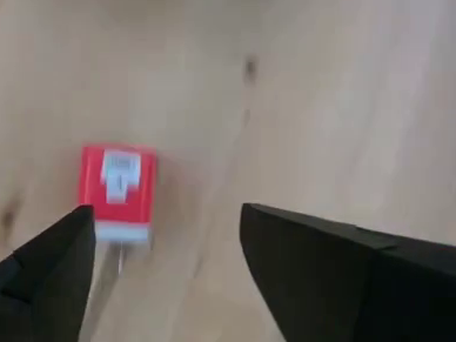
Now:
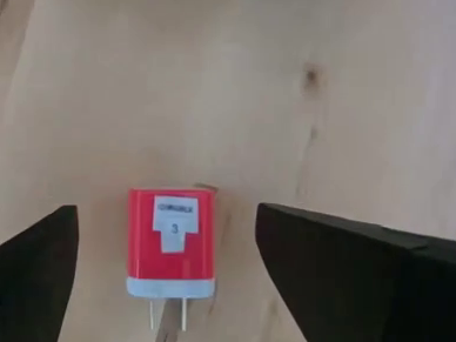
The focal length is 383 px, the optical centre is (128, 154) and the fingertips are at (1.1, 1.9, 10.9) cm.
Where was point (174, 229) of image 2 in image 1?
[118, 180]
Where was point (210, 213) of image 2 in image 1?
[151, 170]
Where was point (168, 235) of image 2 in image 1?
[113, 185]
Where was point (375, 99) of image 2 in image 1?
[300, 90]
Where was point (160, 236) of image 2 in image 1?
[106, 186]
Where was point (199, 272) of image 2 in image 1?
[137, 218]
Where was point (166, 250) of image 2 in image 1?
[110, 198]
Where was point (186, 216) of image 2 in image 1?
[129, 170]
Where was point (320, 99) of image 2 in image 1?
[255, 85]
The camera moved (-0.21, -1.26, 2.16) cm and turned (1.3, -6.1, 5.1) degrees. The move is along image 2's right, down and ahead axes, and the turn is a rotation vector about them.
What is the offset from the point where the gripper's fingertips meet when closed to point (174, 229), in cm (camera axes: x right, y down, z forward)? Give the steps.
Same point in image 1: (118, 180)
Lens distortion: small
Without the rotation = (118, 180) rotated by (-1.3, 6.1, -5.1) degrees = (162, 188)
Disparity in y = 188 - 229 = -41 px
Pixels from centre = 188 - 154 = 34 px
Depth = (focal length * move down - pixels from centre * move ahead) / disparity = (383 * (-1.26) - 34 * 2.16) / (-41) = (-482.58 - 73.44) / (-41) = -556.02 / (-41) = 13.6 cm
Right of the camera = (x - centre x) * depth / focal length = (174 - 128) * 13.6 / 383 = 1.6 cm
Down from the camera = (y - centre y) * depth / focal length = (229 - 154) * 13.6 / 383 = 2.7 cm
From the fingertips = (right, down, depth) - fingertips = (1.6, 2.7, 13.6) - (1.1, 1.9, 10.9) = (0.5, 0.8, 2.7) cm
Between the fingers? no
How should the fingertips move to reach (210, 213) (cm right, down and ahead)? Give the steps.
Same point in image 1: (151, 170)
Lens distortion: small
Without the rotation = (151, 170) rotated by (-1.3, 6.1, -5.1) degrees = (194, 175)
Disparity in y = 175 - 213 = -38 px
Pixels from centre = 175 - 154 = 21 px
Depth = (focal length * move down - pixels from centre * move ahead) / disparity = (383 * (-1.26) - 21 * 2.16) / (-38) = (-482.58 - 45.36) / (-38) = -527.94 / (-38) = 13.9 cm
Right of the camera = (x - centre x) * depth / focal length = (210 - 128) * 13.9 / 383 = 3.0 cm
Down from the camera = (y - centre y) * depth / focal length = (213 - 154) * 13.9 / 383 = 2.1 cm
From the fingertips = (right, down, depth) - fingertips = (3.0, 2.1, 13.9) - (1.1, 1.9, 10.9) = (1.9, 0.2, 3.0) cm
Between the fingers? no
